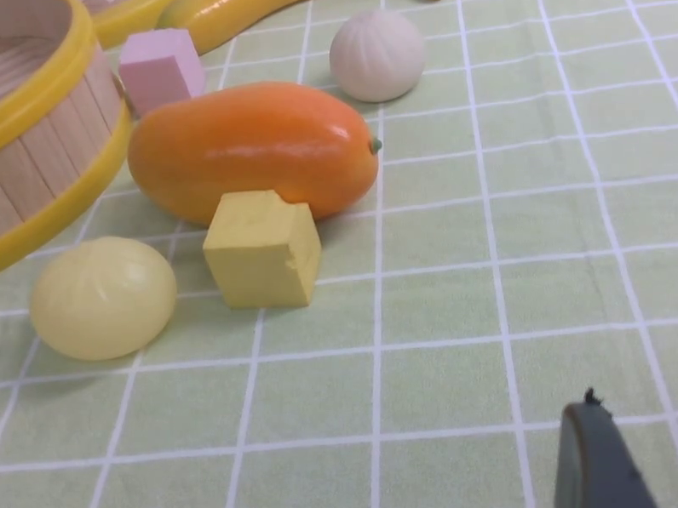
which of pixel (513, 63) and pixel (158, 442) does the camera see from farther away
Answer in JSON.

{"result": "pixel (513, 63)"}

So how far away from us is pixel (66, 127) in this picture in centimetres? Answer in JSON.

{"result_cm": 37.4}

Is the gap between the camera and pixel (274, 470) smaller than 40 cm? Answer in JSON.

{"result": true}

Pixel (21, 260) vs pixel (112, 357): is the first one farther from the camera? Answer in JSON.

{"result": true}

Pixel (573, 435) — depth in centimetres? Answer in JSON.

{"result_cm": 9.9}

